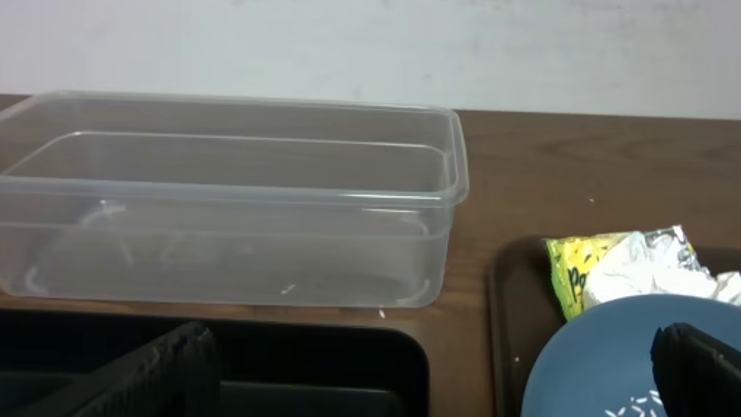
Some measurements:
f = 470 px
Tell me how far the end effector's fingertips are from the large blue bowl at pixel [592, 378].
Answer: Approx. 198 millimetres
